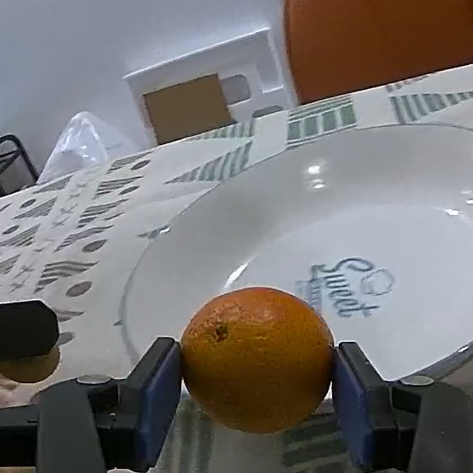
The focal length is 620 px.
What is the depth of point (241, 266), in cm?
33.2
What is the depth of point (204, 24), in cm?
170.4
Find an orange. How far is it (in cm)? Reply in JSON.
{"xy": [257, 358], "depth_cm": 12.2}
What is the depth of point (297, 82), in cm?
65.7
